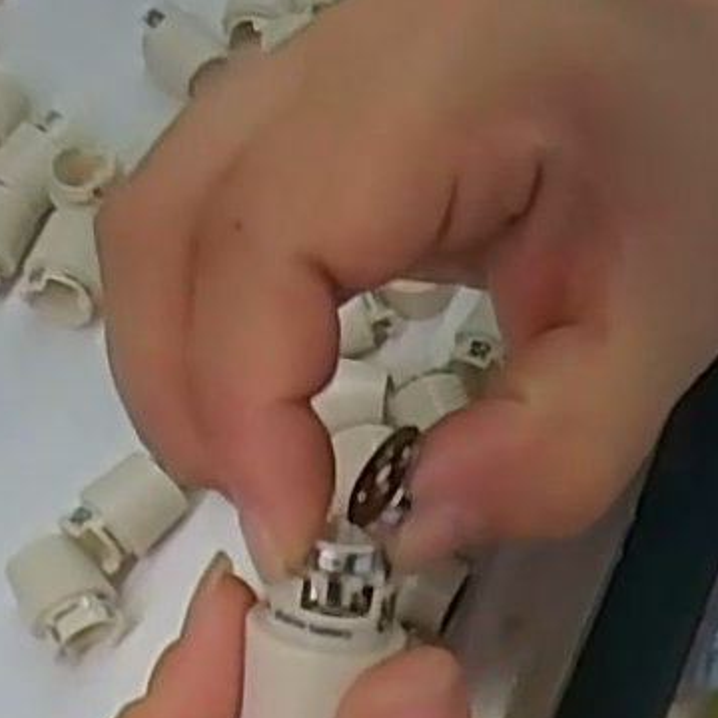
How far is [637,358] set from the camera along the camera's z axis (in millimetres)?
162

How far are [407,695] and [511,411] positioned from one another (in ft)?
0.128

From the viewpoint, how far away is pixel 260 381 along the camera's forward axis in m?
0.146

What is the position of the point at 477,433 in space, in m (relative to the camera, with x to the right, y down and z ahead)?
(0.015, 0.010, 0.153)

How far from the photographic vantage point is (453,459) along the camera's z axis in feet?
0.500

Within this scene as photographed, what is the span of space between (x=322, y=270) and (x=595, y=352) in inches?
1.56

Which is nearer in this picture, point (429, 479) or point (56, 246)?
point (429, 479)

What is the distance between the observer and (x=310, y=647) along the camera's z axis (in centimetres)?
15.4

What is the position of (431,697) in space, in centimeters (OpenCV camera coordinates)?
(0.9, 4.4, 15.2)

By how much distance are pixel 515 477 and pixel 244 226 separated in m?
0.046

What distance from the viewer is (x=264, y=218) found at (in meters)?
0.144

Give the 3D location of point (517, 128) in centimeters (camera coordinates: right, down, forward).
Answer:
(1.9, -2.8, 14.9)

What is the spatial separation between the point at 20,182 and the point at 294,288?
22.6 cm

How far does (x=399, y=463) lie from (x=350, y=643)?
0.024 meters

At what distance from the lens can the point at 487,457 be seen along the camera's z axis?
0.500 ft

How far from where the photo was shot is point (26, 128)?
1.176 feet

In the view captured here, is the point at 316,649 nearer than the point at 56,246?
Yes

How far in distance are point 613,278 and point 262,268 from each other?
49 millimetres

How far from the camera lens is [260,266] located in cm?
14.4

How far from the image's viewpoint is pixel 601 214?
0.522 feet
